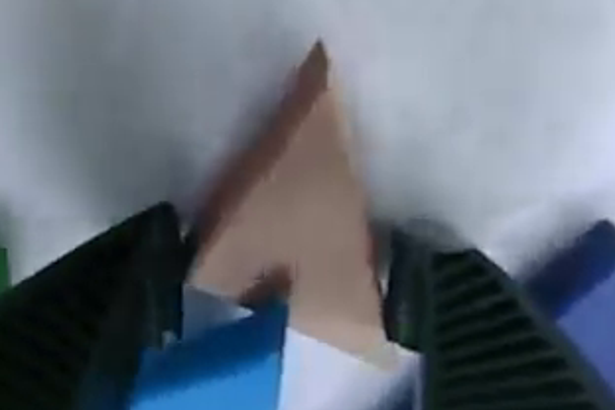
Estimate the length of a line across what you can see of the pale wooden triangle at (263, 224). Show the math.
Actual size ≈ 2.2 cm
Edges: (198, 237), (368, 205)
Size in the image = √((368 − 198)² + (237 − 205)²) = 173 px
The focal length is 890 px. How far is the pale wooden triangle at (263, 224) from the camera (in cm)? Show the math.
Depth = focal length × actual size ÷ size in the image = 890 × 2.2 ÷ 173 = 11.3 cm
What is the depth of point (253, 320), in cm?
11.4
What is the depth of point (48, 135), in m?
0.11
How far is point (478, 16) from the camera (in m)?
0.10
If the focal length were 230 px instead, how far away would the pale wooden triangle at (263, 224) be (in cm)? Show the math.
Depth = focal length × actual size ÷ size in the image = 230 × 2.2 ÷ 173 = 2.9 cm
